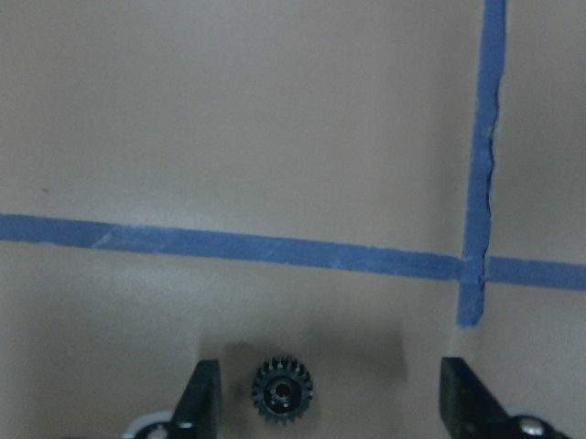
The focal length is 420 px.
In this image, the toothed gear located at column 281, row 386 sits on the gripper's left.
